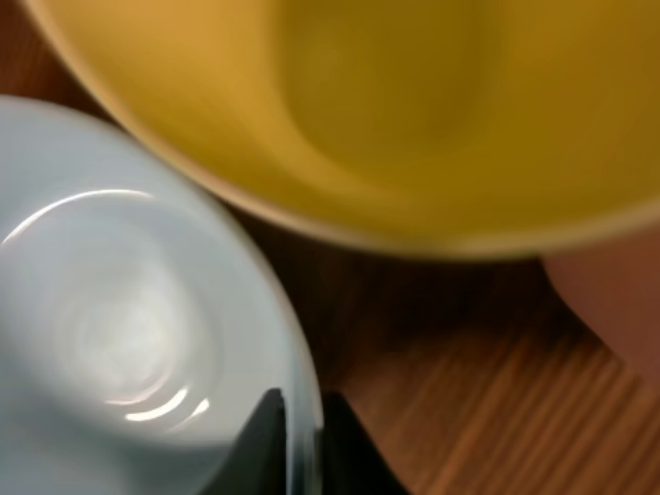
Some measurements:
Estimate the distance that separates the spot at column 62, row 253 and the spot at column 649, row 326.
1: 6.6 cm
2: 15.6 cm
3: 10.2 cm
2
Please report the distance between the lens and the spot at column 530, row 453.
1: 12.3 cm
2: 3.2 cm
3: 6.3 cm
1
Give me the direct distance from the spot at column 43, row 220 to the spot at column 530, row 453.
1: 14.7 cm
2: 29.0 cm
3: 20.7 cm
1
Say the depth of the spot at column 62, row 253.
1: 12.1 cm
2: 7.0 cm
1
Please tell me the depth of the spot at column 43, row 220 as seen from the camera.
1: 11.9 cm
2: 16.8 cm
1
